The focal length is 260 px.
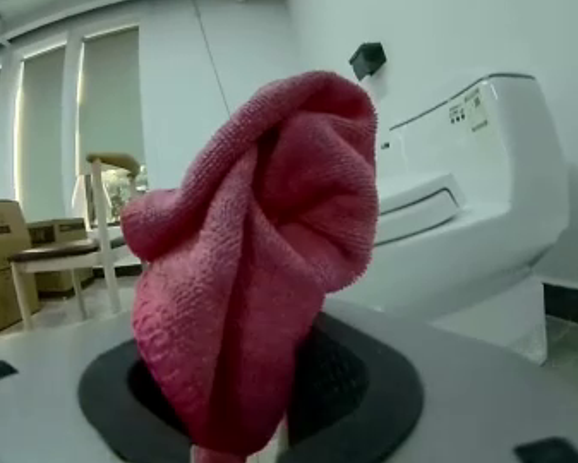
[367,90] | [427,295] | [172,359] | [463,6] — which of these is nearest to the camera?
[172,359]

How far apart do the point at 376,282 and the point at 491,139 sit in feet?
1.027

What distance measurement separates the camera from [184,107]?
194.5 centimetres

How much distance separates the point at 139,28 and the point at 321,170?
297.0 cm

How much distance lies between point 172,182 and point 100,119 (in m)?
1.043

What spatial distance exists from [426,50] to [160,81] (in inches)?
84.16

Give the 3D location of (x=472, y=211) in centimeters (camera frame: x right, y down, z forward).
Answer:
(28.6, -1.9, 37.0)

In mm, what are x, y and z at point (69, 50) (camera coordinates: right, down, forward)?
(-2268, -1750, 1691)

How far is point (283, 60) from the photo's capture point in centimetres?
200.7

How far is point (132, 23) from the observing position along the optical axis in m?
1.808

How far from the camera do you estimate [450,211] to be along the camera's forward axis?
36.3cm

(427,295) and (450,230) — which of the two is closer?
(450,230)

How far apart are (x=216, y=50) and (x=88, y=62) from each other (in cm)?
144.7

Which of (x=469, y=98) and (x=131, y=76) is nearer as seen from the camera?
(x=469, y=98)

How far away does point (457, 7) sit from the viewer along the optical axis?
552mm

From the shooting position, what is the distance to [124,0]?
1710 millimetres

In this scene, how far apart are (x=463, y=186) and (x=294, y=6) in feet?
7.697

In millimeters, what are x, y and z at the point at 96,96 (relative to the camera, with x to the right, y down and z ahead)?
(-1885, -1239, 1906)

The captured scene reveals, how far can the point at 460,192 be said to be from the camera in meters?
0.376

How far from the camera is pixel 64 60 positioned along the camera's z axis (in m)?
1.743

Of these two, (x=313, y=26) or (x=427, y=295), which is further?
(x=313, y=26)

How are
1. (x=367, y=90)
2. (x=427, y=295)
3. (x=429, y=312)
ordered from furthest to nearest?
(x=367, y=90) → (x=429, y=312) → (x=427, y=295)

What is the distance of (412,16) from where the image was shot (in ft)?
2.405
